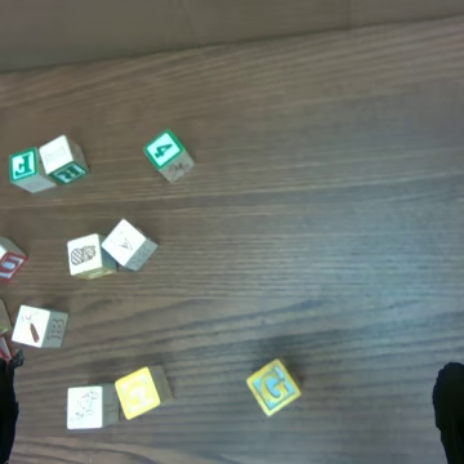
Suppose two copies of the pale wooden cube near <130, 249> slid sideways at the same speed in opposite directions. Which way, left or right, is the one that exits the photo first going? Format: JSON
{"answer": "left"}

An instruction says 'move ___ from the pale wooden cube near <130, 249> to reach the yellow-faced cube near <273, 387>' in the camera's view. Which word would make it wrong, left or right? Format: JSON
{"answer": "left"}

Sweeping a ruler's edge top-to-bottom across the picture, which object does it meet first, the yellow-faced cube near <273, 387> or the pale wooden cube near <130, 249>? Format: JSON
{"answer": "the pale wooden cube"}

